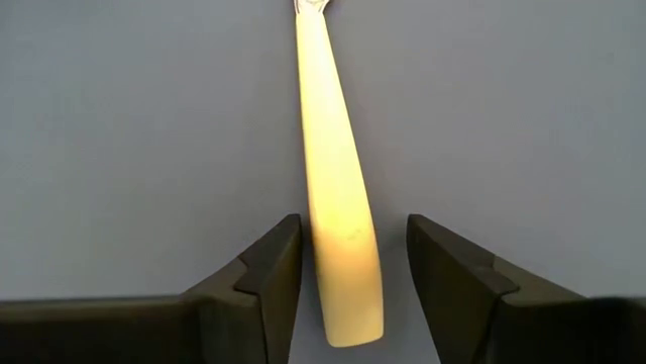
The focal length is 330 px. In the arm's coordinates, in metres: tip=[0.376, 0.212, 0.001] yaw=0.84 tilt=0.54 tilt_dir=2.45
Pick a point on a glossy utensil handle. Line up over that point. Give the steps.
Glossy utensil handle: at (348, 271)
Spot straight below the gripper: (354, 237)
Gap right in the image ~ -0.003 m
Gap up in the image ~ -0.010 m
Image right, in the arm's axes = (cos(yaw), sin(yaw)) = (cos(0.84), sin(0.84)) = (0.667, 0.745)
Image up, in the arm's axes = (-sin(yaw), cos(yaw)) = (-0.745, 0.667)
Move = gap right * image right + gap up * image up = -0.003 * (0.667, 0.745) + (-0.010) * (-0.745, 0.667) = (0.005, -0.009) m
Target = tip + move = (0.376, 0.212) + (0.005, -0.009) = (0.381, 0.203) m
Length of the move = sqrt(0.005**2 + (-0.009)**2) = 0.010 m
Lined up to begin with (within 0.02 m)? 0.010 < 0.02, so yes
